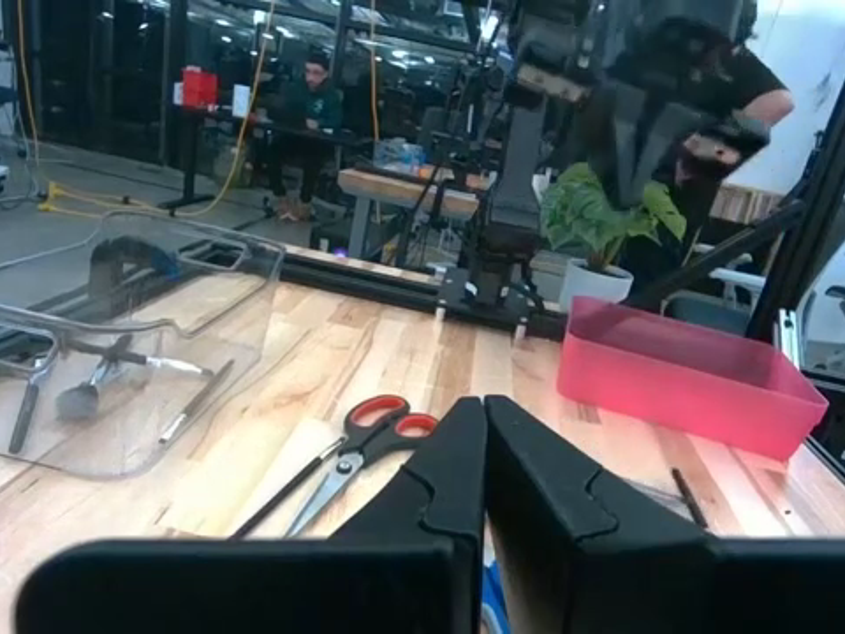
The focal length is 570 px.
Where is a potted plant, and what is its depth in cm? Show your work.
Location: (583, 222)
Edge pixels: (551, 243), (679, 214)
Span in the image = √((679 − 551)² + (243 − 214)²) = 131 px
Actual span ≈ 18.5 cm
Distance = focal length × actual span / span in the image = 570 × 18.5 / 131 = 80.5 cm
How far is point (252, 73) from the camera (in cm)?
401.3
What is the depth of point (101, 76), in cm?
420.4
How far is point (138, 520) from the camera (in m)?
0.34
